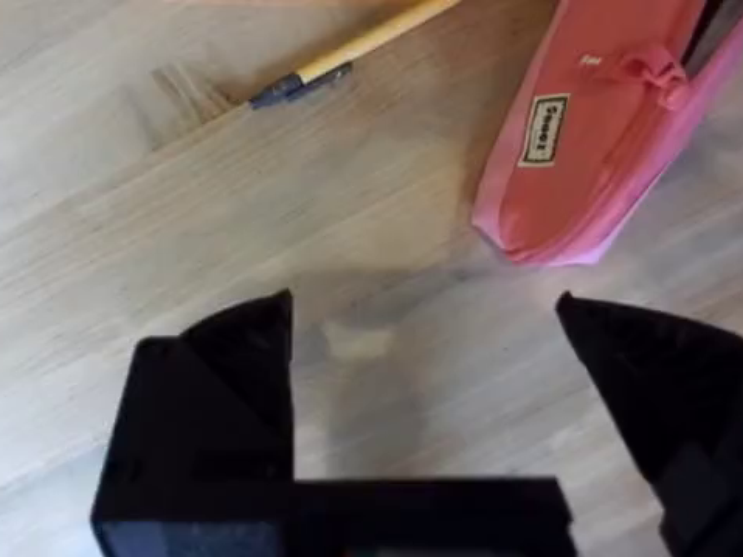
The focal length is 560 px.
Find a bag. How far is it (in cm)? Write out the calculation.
Pixel: (613, 101)
Edges: (525, 77), (681, 150)
Span in pixels = √((681 - 525)² + (150 - 77)²) = 172 px
Real span ≈ 8.0 cm
Depth = focal length · real span / span in pixels = 560 · 8.0 / 172 = 26.0 cm
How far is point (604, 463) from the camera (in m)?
0.315
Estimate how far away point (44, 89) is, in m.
0.354
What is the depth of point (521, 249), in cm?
29.1
